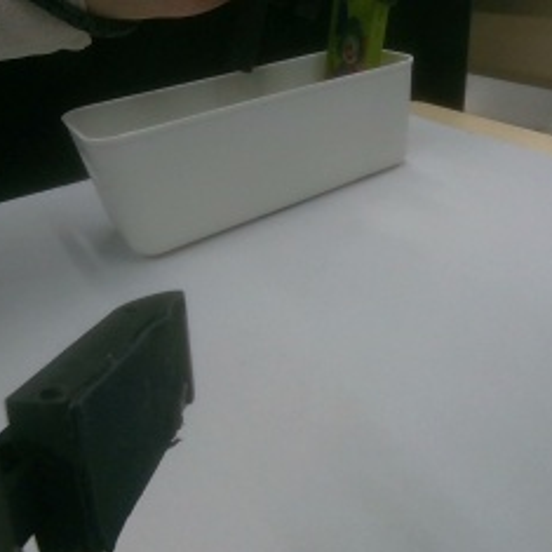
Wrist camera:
object length the long white bin: 10.0 inches.
camera depth of the long white bin: 14.1 inches.
